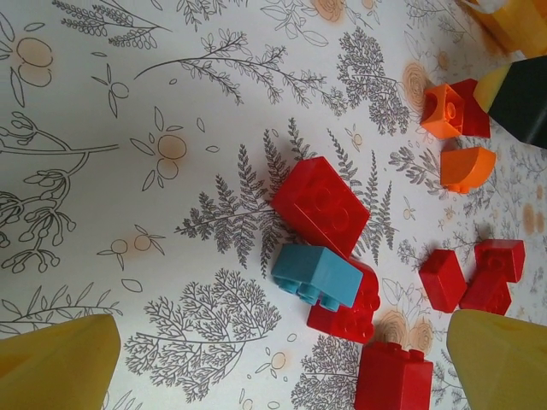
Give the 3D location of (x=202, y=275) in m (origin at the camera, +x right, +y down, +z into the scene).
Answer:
(-0.034, 0.032, 0.153)

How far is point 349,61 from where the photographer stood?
0.722 ft

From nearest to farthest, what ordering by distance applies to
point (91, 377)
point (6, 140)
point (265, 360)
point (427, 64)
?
point (91, 377) → point (6, 140) → point (265, 360) → point (427, 64)

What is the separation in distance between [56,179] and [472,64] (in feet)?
1.210

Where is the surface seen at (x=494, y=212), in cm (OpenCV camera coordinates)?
(22.7, 0.7, 34.4)

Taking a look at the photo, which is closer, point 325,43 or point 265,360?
point 265,360

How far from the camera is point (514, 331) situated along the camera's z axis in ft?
0.246

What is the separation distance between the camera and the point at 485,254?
0.308m

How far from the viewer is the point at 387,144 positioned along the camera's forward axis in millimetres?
240

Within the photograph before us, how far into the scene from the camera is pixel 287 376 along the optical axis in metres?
0.179

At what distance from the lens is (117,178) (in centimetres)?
13.4

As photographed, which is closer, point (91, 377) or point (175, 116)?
point (91, 377)

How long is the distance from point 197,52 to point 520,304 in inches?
16.76

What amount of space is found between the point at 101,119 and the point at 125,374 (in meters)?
0.102

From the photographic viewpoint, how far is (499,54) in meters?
0.370

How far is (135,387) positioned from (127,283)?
0.043 meters

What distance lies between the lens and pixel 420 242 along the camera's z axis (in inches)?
10.25

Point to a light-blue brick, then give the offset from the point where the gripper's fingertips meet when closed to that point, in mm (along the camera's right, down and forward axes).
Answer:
(316,275), offset (17, -2, 59)
